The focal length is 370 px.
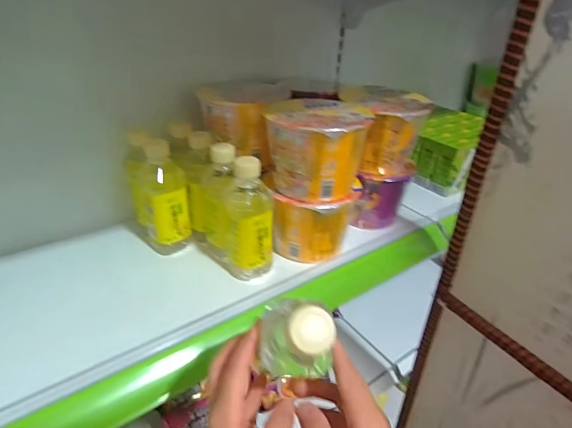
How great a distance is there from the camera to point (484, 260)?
2.042 feet

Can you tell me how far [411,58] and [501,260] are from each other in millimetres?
367

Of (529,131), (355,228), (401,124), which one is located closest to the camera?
(529,131)

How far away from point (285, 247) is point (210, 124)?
0.216 m

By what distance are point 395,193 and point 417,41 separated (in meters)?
0.261

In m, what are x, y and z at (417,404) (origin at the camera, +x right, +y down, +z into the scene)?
(0.280, 0.406, 0.793)

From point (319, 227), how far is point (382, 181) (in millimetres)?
154

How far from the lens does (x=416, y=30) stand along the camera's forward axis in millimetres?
624

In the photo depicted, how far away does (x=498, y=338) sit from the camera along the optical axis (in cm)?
57.0

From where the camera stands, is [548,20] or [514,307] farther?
[514,307]

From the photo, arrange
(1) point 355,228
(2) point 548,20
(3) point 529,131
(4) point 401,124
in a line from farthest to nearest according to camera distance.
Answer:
(1) point 355,228, (4) point 401,124, (3) point 529,131, (2) point 548,20

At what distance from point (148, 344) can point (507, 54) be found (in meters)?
0.562

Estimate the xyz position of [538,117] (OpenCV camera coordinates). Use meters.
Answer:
(0.312, -0.119, 0.461)

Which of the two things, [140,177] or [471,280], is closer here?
[140,177]

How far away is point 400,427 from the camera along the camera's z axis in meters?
0.859

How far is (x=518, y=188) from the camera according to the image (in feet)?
1.678

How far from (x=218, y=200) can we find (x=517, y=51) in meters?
0.423

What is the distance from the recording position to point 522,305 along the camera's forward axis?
1.821 ft

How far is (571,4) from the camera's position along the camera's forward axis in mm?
403

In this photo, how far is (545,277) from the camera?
0.506m

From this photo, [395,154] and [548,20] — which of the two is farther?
[395,154]

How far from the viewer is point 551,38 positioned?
42.6cm

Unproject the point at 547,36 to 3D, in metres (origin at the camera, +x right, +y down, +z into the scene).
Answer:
(0.301, -0.204, 0.429)
